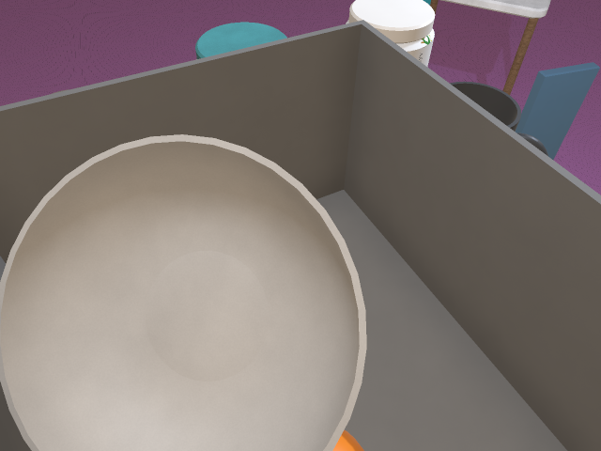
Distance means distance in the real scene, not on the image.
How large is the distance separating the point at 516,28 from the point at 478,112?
2.482 metres

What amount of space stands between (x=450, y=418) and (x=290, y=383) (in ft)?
0.490

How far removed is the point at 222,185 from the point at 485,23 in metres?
2.574

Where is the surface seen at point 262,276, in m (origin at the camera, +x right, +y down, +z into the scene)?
(-0.020, 0.026, 0.253)

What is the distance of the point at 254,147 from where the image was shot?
0.392m

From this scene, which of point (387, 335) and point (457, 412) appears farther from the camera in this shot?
point (387, 335)

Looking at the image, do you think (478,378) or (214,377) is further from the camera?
(478,378)

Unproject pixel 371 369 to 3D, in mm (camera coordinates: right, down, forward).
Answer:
(51, 105, 355)

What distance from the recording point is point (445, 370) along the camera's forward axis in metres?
0.356

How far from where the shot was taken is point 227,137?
0.372 metres

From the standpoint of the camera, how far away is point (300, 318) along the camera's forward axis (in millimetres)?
245

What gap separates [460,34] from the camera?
234.6cm

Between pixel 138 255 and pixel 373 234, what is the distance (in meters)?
0.238

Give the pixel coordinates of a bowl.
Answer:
(180, 307)

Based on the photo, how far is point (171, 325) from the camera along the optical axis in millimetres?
260

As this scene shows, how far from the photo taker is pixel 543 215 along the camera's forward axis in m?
0.270

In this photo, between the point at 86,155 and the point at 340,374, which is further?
the point at 86,155

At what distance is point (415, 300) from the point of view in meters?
0.397
